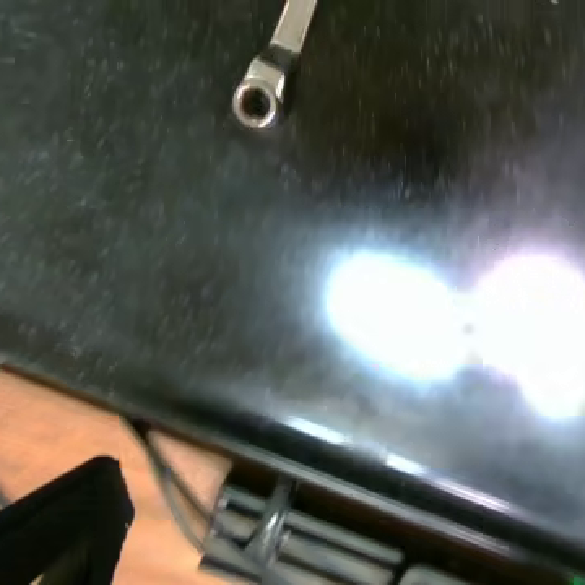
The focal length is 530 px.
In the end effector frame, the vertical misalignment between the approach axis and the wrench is 4.7 cm up.
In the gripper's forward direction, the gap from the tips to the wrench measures 15.5 cm.
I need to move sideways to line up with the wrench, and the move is 5.6 cm to the left.
